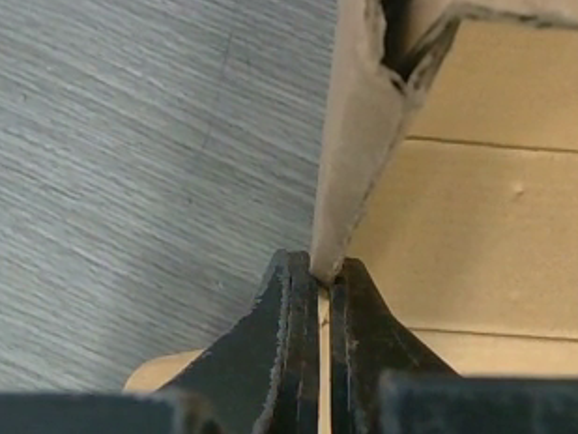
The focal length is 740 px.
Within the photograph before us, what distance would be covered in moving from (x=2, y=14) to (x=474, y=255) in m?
0.178

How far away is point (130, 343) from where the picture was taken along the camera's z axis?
0.254 m

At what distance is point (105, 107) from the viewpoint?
252 mm

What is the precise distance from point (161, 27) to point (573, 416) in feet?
0.773

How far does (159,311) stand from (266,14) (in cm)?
10.7

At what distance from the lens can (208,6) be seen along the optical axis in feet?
0.815

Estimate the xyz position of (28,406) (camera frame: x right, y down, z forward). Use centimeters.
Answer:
(-1.2, 0.9, 3.5)

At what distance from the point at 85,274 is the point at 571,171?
0.165 m

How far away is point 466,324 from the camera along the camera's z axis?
0.235 meters

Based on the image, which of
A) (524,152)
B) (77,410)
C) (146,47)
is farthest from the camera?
(146,47)

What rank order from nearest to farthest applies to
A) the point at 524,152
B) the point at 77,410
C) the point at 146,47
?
the point at 77,410 → the point at 524,152 → the point at 146,47

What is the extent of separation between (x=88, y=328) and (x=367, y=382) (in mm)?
189

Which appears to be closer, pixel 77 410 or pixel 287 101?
pixel 77 410

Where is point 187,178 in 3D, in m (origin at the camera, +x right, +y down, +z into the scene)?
(-0.034, -0.013, 0.251)

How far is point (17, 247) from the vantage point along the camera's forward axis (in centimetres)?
25.6

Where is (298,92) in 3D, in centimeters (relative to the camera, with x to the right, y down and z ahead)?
(0.3, -4.2, 24.7)

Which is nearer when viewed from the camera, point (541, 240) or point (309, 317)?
point (309, 317)

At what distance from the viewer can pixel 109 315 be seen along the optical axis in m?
0.254

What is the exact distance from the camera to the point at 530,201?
230 mm

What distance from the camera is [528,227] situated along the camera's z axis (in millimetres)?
230

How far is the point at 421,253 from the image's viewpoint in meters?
0.232

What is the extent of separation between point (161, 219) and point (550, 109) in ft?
0.430

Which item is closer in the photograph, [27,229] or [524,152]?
[524,152]
